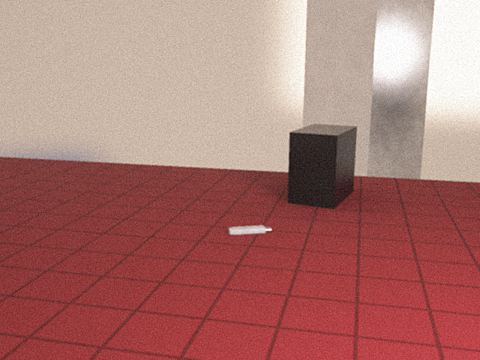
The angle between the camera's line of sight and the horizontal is 13°.
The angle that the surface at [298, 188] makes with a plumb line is 0°.
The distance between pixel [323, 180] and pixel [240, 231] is 15 centimeters.
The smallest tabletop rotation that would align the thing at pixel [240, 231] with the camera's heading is 78°.
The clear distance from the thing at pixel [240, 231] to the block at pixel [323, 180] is 11 centimeters.
